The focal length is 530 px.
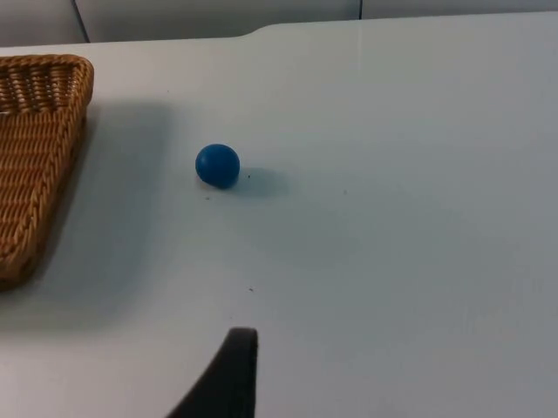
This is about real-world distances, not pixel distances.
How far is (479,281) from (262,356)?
0.190 meters

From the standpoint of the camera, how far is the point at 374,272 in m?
0.454

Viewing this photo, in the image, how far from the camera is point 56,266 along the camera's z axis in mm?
475

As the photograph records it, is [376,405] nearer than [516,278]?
Yes

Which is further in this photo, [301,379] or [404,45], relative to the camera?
[404,45]

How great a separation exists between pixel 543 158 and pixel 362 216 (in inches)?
7.88

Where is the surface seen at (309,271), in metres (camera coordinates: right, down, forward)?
(0.027, 0.041, 0.458)

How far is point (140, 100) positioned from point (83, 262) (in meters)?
0.245

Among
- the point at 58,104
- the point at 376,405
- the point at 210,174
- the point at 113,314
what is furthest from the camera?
the point at 58,104

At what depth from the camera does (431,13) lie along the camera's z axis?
77.3cm

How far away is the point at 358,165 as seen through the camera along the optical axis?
545mm

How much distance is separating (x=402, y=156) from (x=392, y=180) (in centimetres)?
3.8

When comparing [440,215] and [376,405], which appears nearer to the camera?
[376,405]

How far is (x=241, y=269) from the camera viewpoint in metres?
0.462

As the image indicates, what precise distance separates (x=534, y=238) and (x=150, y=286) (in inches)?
13.24

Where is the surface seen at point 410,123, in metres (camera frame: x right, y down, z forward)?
(0.145, -0.111, 0.586)

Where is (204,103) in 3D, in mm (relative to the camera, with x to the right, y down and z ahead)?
(-87, -144, 631)

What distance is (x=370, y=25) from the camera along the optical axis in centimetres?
73.3

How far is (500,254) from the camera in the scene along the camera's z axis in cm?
45.9

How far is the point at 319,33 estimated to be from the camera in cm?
72.7

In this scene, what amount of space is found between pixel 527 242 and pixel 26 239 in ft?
1.392

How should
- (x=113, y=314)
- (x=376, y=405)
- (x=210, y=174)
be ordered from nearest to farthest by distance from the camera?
(x=376, y=405), (x=113, y=314), (x=210, y=174)

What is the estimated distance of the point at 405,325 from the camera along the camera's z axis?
1.371 ft
